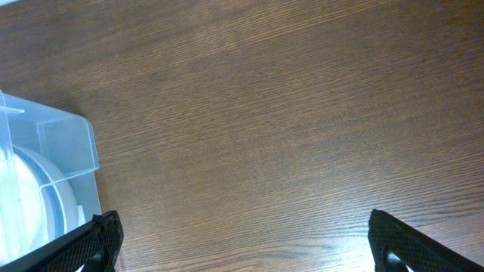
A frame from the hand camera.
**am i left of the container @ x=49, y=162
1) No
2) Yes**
1) No

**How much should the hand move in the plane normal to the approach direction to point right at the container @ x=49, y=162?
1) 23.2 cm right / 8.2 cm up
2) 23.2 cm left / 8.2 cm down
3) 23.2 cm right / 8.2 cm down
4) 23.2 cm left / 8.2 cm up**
2) 23.2 cm left / 8.2 cm down

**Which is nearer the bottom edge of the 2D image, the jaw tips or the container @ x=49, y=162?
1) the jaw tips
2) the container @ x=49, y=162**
1) the jaw tips

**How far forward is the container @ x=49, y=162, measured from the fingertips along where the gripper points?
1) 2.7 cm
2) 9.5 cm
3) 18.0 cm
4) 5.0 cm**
3) 18.0 cm

